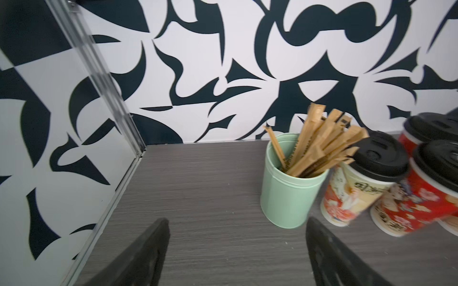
> If each object's y is its pixel distance from the top edge of the image, which is farther from zero, the lid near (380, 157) or the red cup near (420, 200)?
A: the lid
B: the red cup
B: the red cup
> If you had to nudge the red cup into the gripper's reach, which direction, left or right, in the camera frame would you nudge it?
A: right
B: left
B: left
> Should the camera swing right or left to carry the red cup away from the centre of the view?
A: left
B: right
A: left
> Which direction, right or left, do you sweep the lid to get it closer to the gripper, as the camera sees it?
A: left
B: right
A: left
> Which side edge of the image, left or right, would the lid reach first if pushed sideways along the shortest route out?
A: left
B: right
B: right
